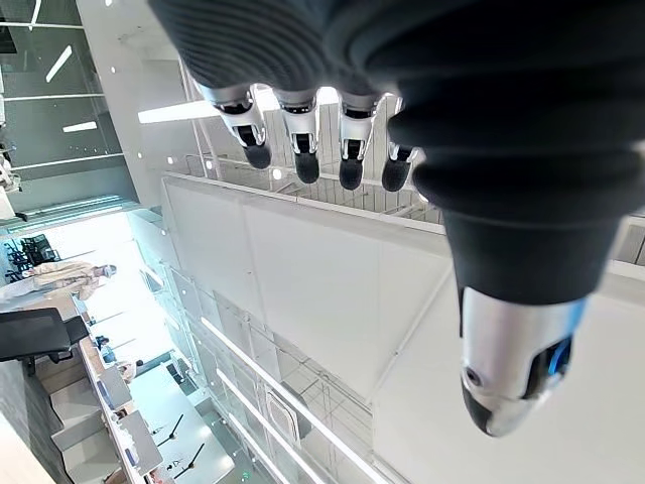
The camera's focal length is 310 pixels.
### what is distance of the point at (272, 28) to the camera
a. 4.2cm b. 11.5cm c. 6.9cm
c

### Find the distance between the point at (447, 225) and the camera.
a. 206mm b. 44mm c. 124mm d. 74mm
d

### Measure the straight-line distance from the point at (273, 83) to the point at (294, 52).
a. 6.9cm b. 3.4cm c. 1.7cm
c

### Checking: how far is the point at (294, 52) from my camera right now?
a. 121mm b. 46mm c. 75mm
c

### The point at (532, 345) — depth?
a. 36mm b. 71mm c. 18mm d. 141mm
b

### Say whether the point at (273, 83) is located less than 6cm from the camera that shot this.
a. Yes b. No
b

